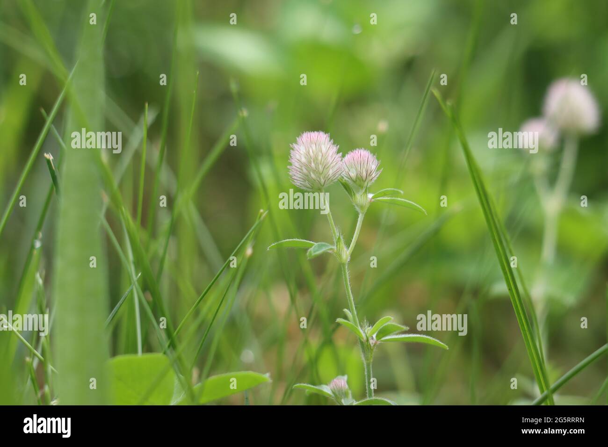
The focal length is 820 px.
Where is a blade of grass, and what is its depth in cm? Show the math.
Location: (501, 252)
Opposite edges: (437, 92), (552, 403)
Size in the image = √((552 - 437)² + (403 - 92)²) = 332 px
True size ≈ 8.1 cm
Distance from the camera = focal length × true size / size in the image = 820 × 8.1 / 332 = 20.0 cm
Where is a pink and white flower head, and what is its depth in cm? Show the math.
Location: (314, 161)
Opposite edges: (313, 190), (316, 132)
Size in the image = √((316 - 313)² + (190 - 132)²) = 58 px
True size ≈ 1.3 cm
Distance from the camera = focal length × true size / size in the image = 820 × 1.3 / 58 = 18.4 cm
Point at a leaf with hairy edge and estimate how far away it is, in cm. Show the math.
Location: (226, 385)
Opposite edges: (180, 400), (267, 374)
Size in the image = √((267 - 180)² + (400 - 374)²) = 91 px
True size ≈ 2.0 cm
Distance from the camera = focal length × true size / size in the image = 820 × 2.0 / 91 = 18.0 cm
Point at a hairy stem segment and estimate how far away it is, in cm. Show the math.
Location: (356, 233)
Opposite edges: (348, 258), (362, 212)
Size in the image = √((362 - 348)² + (258 - 212)²) = 48 px
True size ≈ 1.1 cm
Distance from the camera = focal length × true size / size in the image = 820 × 1.1 / 48 = 18.8 cm
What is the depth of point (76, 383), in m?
0.151
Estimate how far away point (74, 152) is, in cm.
15.1
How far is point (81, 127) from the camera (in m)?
0.152
